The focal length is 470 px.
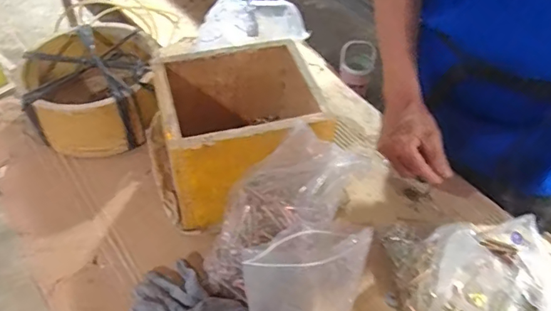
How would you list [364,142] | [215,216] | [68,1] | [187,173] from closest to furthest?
[187,173], [215,216], [364,142], [68,1]

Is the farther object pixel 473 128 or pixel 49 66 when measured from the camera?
pixel 49 66

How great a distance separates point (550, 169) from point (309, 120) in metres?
0.37

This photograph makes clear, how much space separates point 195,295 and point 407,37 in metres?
0.47

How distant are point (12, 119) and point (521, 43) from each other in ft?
2.65

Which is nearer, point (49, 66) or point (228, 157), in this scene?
point (228, 157)

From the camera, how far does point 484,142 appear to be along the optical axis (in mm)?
700

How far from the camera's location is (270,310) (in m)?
0.55

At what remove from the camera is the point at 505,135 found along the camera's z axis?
0.68 meters

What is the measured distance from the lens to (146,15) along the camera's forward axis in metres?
2.44

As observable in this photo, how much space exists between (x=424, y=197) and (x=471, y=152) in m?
0.10

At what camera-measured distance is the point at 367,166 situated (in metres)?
0.62

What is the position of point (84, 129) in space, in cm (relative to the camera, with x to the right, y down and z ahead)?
(-29.7, -4.0, 73.1)

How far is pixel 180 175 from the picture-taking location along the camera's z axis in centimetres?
57.6

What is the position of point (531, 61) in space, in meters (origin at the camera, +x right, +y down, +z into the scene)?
(0.328, -0.121, 0.602)

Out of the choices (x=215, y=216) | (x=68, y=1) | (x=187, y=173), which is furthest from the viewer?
(x=68, y=1)

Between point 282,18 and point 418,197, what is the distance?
1.321ft

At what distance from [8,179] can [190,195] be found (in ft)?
1.13

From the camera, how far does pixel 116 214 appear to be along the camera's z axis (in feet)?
2.29

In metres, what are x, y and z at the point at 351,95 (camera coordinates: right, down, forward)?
(0.145, -0.114, 0.896)

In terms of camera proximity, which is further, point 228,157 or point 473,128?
point 473,128

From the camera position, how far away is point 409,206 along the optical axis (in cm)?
73.5

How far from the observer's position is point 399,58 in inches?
27.14
